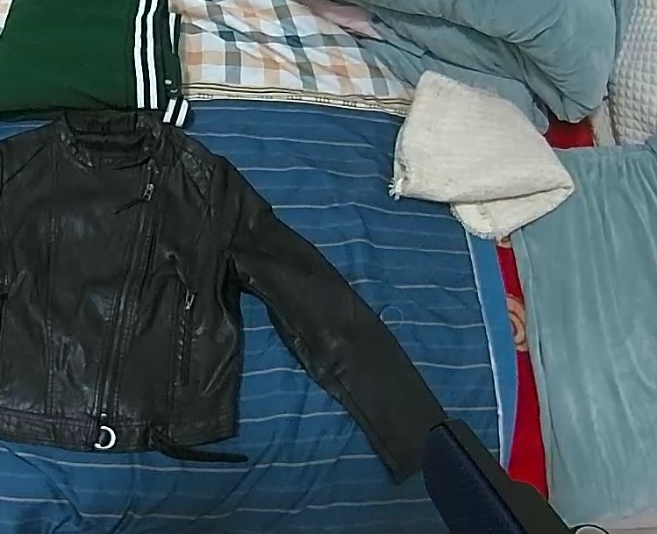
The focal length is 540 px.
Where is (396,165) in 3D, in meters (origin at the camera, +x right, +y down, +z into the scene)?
(0.121, -0.172, 0.912)

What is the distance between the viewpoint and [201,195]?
0.780m

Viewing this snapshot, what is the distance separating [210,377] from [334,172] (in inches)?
15.65

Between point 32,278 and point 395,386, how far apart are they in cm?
52.6

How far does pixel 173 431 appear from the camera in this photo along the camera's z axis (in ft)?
2.065

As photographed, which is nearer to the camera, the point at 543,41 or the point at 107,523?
the point at 107,523

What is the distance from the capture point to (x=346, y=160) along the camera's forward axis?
0.899 m

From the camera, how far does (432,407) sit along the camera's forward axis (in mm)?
738

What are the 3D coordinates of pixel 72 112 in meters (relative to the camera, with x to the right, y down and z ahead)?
(-0.395, -0.248, 0.756)

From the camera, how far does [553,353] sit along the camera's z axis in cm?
82.9

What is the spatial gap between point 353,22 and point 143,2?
15.90 inches

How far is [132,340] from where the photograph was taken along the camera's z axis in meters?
0.663

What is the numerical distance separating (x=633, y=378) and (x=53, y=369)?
0.899 meters

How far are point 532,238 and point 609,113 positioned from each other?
429 millimetres

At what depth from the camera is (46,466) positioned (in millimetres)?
560

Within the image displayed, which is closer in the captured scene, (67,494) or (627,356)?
(67,494)

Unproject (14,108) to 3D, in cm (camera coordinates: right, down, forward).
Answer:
(-48.7, -25.9, 72.2)

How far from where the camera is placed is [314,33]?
38.33 inches

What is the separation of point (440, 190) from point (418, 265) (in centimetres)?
13.6

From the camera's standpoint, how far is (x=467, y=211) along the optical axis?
0.920 metres

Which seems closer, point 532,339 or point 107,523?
point 107,523
